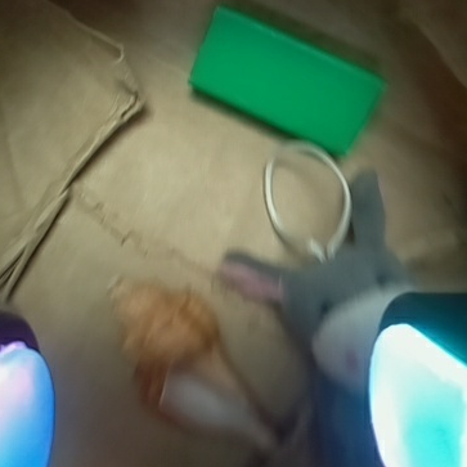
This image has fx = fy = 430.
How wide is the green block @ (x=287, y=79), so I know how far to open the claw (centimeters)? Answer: Just about 2.8 cm.
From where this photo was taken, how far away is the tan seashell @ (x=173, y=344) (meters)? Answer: I'd say 0.119 m.
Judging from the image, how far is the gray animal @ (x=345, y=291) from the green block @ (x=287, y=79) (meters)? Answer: It comes to 0.070 m.
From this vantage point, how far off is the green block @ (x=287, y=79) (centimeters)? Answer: Maybe 14.0 cm.
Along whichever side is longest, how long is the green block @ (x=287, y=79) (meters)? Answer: Roughly 0.060 m.
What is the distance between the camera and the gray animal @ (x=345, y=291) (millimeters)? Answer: About 115 mm from the camera.
